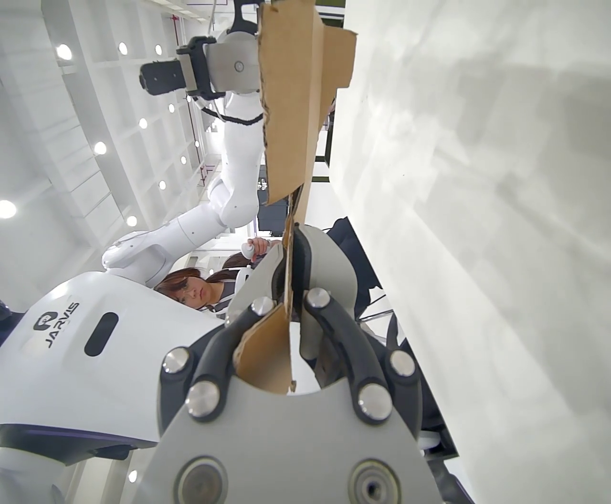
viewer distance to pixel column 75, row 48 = 3309 mm.
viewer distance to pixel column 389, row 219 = 353 mm.
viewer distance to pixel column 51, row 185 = 3423 mm.
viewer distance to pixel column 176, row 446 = 48 mm.
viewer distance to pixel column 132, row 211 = 5051 mm.
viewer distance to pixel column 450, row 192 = 220 mm.
